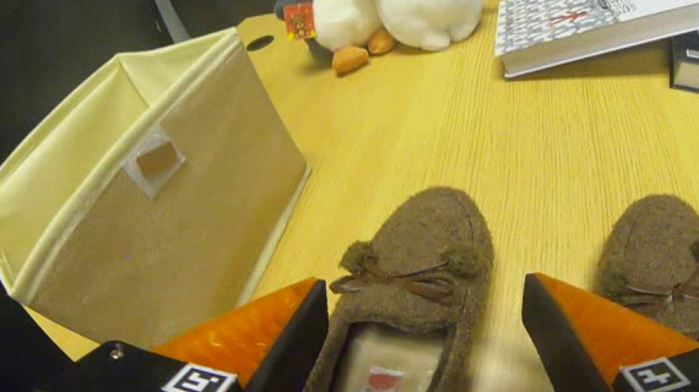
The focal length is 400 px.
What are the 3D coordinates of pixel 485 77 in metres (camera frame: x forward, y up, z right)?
(0.411, 0.150, 0.150)

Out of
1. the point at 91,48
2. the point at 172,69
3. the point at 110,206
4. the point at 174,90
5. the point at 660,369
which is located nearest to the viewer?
the point at 660,369

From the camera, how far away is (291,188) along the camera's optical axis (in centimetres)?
38.5

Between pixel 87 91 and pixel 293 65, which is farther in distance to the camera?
pixel 293 65

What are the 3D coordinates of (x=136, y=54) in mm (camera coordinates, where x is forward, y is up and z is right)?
(342, 147, -222)

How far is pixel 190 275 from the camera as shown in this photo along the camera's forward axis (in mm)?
273

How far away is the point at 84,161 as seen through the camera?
0.360m

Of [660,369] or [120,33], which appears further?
[120,33]

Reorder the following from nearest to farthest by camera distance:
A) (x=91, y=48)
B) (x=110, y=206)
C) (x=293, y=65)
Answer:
(x=110, y=206)
(x=293, y=65)
(x=91, y=48)

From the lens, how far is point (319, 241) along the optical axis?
0.355 metres

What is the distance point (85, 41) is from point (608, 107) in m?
1.047

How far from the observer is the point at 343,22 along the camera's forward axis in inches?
18.53

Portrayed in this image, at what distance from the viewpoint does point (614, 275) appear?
175 mm

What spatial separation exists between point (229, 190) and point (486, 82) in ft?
0.974

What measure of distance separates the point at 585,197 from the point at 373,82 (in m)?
0.301

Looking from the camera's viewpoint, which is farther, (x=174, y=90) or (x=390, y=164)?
(x=390, y=164)

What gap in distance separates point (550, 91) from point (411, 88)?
0.523 feet

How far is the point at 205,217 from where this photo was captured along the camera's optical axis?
0.284m

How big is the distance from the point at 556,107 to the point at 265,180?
0.286 m

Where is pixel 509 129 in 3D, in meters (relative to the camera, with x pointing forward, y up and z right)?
(0.354, 0.070, 0.151)

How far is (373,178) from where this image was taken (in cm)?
38.1

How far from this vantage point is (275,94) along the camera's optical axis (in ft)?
1.775

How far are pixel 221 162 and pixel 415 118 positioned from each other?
0.703 ft
